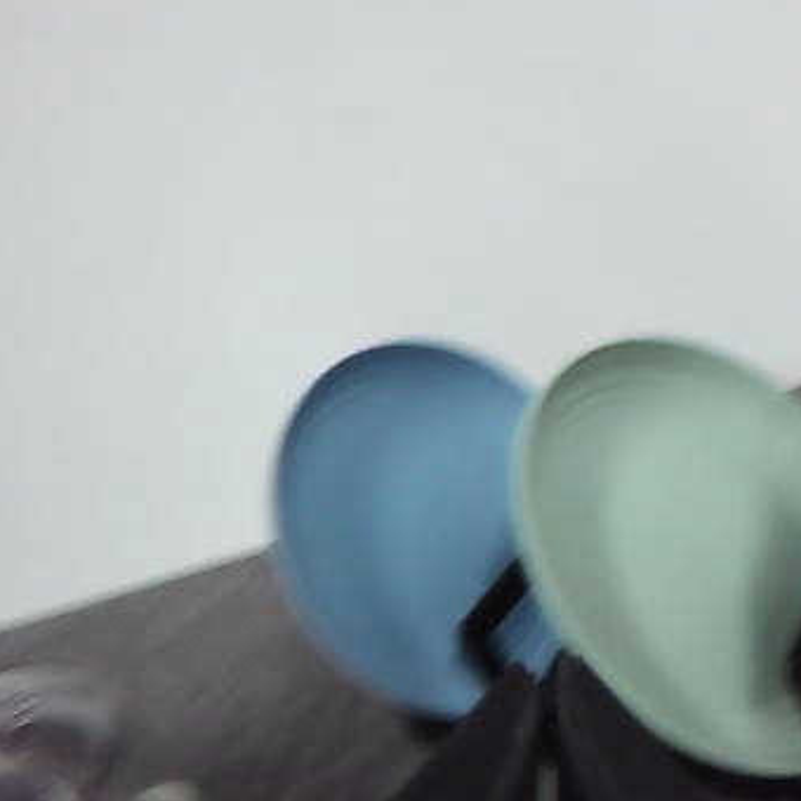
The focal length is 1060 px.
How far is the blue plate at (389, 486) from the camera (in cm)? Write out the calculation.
Physical size ≈ 18.1 cm
Edge pixels: (381, 693), (407, 345)
Size in the image = sqrt((407 - 381)^2 + (693 - 345)^2) = 349 px
Depth = focal length * physical size / size in the image = 1060 * 18.1 / 349 = 55.0 cm
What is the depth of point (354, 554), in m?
0.53
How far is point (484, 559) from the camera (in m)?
0.57
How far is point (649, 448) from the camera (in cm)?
49.7
